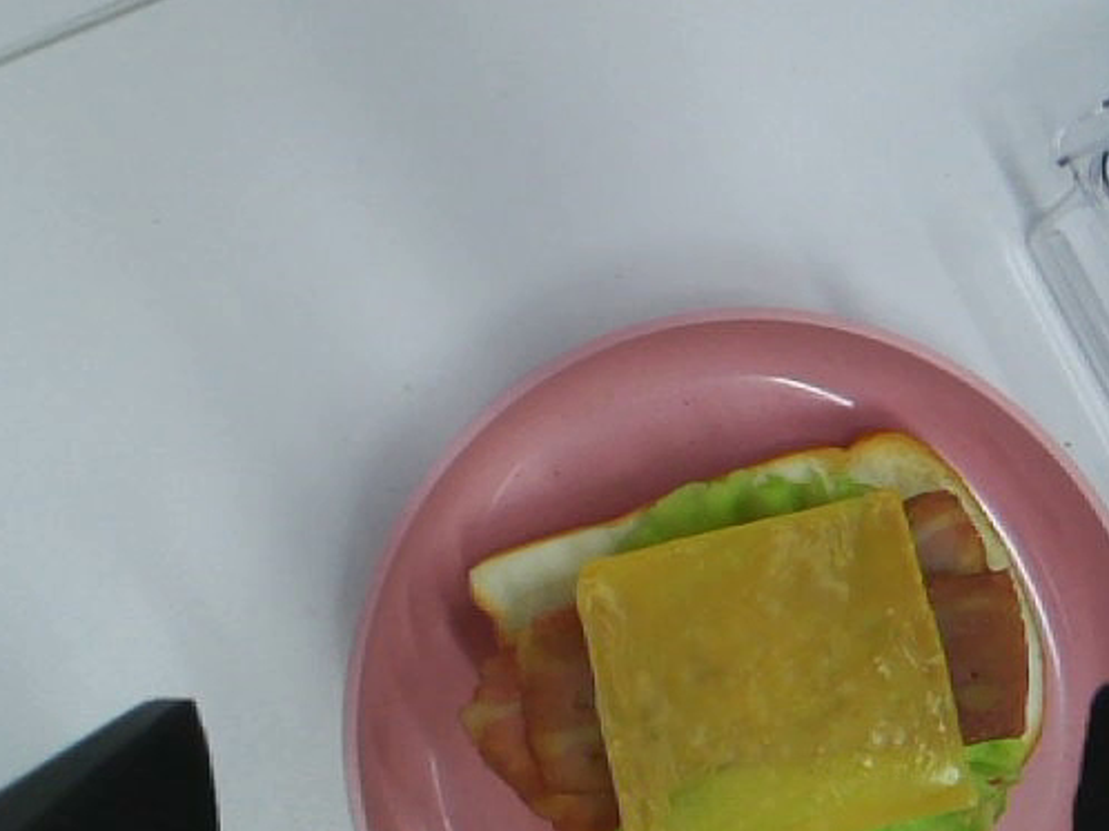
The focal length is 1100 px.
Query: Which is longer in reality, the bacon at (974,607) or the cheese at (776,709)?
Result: the cheese
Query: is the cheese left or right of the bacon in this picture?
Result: left
